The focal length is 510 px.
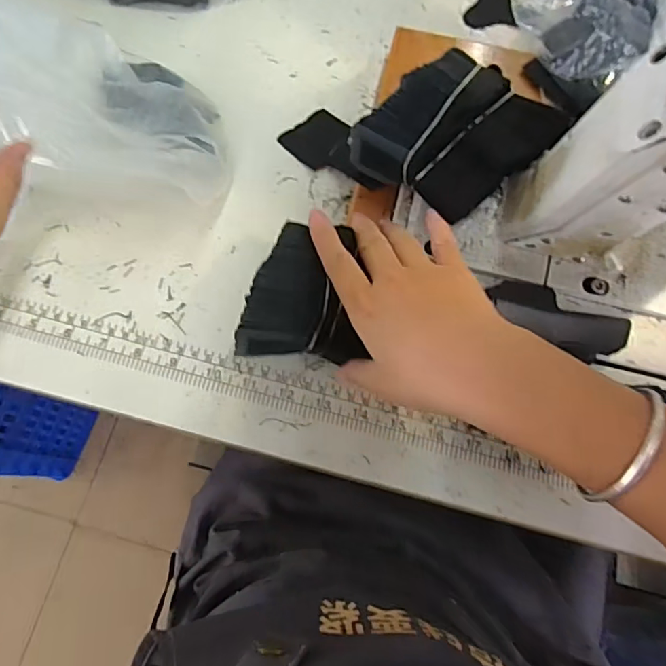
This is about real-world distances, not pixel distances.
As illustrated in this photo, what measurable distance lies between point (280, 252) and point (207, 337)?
83mm

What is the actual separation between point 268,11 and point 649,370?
0.415 m

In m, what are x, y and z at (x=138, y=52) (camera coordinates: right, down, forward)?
(-0.159, -0.229, 0.405)

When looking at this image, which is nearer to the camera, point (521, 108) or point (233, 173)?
point (521, 108)

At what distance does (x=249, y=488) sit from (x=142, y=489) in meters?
0.650

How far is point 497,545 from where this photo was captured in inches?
17.91

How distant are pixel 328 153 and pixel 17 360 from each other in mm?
266

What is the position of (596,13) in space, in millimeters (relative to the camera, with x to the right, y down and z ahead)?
(191, -232, 370)

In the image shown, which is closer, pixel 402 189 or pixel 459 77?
pixel 459 77

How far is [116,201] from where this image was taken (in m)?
0.372

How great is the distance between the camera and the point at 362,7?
0.441m

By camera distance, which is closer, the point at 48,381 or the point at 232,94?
the point at 48,381

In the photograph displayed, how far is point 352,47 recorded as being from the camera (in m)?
0.428

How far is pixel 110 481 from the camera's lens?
103.2cm

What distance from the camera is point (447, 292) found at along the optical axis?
0.264 m

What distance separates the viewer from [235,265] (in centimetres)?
36.8

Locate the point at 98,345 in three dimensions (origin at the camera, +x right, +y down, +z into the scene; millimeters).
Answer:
(-161, 8, 345)

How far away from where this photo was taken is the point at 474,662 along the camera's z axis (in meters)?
0.303

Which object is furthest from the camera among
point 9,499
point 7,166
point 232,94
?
point 9,499

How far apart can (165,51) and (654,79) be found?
1.171 ft

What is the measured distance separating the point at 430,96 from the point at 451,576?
0.372m

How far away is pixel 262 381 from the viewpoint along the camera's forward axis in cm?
34.5

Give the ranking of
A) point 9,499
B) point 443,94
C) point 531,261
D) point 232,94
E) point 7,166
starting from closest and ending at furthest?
point 7,166 → point 443,94 → point 531,261 → point 232,94 → point 9,499
